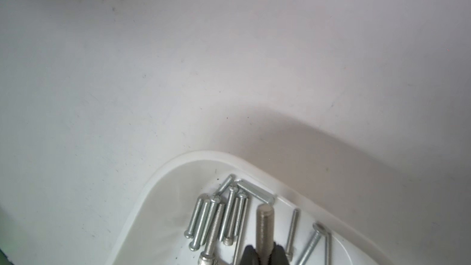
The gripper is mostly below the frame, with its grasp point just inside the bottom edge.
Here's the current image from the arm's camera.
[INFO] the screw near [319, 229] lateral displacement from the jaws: Right by 2 inches.
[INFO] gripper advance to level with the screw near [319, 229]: 2 inches.
